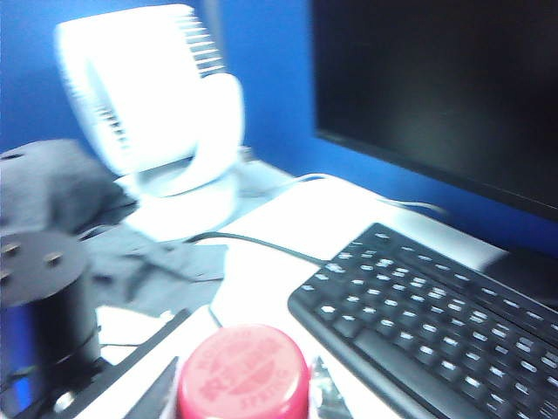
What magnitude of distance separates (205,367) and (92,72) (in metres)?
0.471

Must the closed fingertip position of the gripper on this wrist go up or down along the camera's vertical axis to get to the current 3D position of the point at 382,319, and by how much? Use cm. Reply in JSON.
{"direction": "down", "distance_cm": 6.2}

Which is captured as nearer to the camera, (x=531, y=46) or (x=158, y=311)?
(x=531, y=46)

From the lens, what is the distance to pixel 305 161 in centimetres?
69.0

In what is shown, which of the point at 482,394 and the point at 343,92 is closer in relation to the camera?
the point at 482,394

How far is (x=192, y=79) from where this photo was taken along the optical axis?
0.479 m

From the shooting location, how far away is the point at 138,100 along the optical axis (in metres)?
0.444

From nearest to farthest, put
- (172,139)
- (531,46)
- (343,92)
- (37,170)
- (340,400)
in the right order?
(340,400) < (531,46) < (343,92) < (37,170) < (172,139)

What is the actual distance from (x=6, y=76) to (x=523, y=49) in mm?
577

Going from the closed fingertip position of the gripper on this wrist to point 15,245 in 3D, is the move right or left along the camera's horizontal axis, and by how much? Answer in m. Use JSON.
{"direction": "left", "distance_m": 0.132}

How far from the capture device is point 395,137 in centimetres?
34.9

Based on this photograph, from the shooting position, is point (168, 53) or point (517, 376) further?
point (168, 53)

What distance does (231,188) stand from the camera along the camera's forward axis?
0.617 meters

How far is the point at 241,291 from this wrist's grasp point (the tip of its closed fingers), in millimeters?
331

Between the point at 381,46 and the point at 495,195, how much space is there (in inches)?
5.75

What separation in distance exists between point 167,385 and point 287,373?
27mm

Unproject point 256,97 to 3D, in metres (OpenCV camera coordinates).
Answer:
(-0.049, -0.201, 0.719)

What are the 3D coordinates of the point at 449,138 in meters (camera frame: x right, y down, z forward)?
(0.129, -0.055, 0.311)

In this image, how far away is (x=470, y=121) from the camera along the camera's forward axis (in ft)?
0.959

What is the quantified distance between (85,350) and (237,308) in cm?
20.0

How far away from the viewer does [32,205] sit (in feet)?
1.343

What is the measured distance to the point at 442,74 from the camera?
291 millimetres

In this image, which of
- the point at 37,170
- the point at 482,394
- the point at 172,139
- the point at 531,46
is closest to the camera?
the point at 531,46

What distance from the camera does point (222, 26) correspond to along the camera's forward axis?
70.8cm

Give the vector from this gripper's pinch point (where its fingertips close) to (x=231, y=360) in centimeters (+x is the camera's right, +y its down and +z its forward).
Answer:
(-0.4, -0.1, 0.0)

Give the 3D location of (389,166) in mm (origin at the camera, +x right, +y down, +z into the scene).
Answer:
(146, -58, 551)

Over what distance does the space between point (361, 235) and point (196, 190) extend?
0.267m
